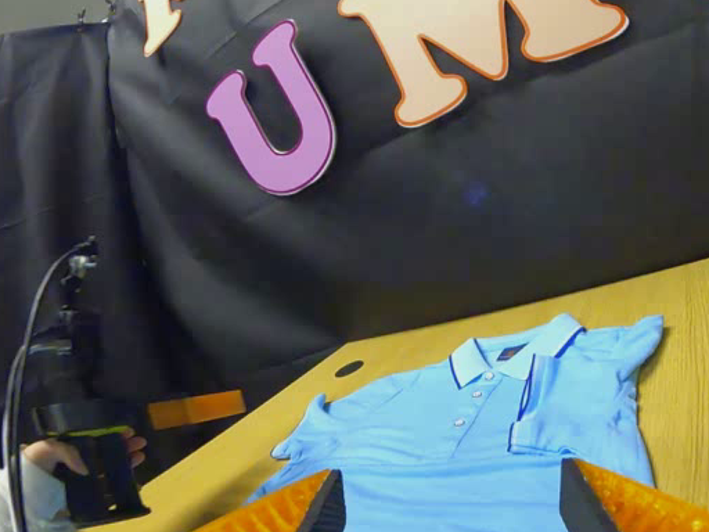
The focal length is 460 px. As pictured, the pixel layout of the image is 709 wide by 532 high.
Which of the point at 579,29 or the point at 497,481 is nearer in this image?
the point at 497,481

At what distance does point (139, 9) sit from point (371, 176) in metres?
0.859

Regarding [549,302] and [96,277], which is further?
[96,277]

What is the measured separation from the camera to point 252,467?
0.482 m

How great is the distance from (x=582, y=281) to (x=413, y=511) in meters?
0.442

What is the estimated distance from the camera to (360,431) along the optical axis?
0.455 meters

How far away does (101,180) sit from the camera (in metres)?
0.913

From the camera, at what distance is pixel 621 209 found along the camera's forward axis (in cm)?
49.6

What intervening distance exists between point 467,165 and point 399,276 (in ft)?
0.790

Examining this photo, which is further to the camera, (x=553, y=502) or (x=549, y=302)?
(x=549, y=302)

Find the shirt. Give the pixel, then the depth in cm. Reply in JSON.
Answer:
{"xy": [447, 520], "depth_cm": 26.0}

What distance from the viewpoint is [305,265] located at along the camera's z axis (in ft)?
2.701

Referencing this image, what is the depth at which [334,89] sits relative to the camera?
657mm

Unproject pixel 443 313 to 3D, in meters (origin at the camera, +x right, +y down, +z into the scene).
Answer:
(0.147, 0.090, 0.718)

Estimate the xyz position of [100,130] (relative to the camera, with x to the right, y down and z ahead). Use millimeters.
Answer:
(-658, -378, 926)

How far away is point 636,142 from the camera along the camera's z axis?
1.478ft

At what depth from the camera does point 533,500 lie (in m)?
0.237

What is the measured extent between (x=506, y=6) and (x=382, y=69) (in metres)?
0.211
